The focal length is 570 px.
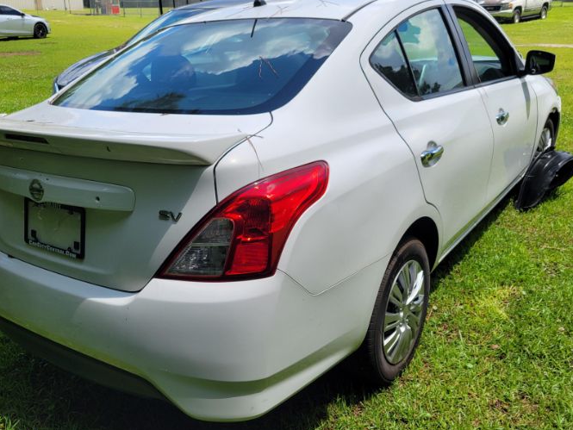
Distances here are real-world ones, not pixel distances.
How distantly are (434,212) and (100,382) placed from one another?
167 cm

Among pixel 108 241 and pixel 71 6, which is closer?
pixel 108 241

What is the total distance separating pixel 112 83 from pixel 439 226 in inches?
68.8

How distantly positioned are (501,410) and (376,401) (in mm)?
549

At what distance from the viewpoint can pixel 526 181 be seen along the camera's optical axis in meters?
4.71

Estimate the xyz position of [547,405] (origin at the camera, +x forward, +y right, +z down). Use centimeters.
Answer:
(251, 116, 84)

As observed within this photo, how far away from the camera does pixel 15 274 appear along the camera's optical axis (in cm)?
220

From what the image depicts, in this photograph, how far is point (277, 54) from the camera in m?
2.55

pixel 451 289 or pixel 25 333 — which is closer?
pixel 25 333

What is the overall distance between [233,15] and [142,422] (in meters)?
2.11

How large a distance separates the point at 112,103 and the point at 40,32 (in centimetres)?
2863

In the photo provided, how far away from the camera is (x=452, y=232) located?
310 cm

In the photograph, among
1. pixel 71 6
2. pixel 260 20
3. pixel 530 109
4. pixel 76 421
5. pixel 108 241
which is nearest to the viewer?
pixel 108 241

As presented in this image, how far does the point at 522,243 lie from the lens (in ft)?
13.7

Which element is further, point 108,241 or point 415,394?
point 415,394

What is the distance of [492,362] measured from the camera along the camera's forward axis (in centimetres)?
283

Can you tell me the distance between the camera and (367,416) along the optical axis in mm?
2460

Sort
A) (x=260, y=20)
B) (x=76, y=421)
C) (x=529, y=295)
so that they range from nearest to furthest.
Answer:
(x=76, y=421)
(x=260, y=20)
(x=529, y=295)

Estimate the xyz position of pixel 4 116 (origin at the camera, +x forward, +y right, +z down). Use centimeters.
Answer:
(251, -125, -43)

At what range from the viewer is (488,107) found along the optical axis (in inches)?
137

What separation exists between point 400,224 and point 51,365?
6.17 feet

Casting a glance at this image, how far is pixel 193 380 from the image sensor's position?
1.84 meters

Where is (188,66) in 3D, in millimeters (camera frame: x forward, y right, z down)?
(2710, -466, -702)
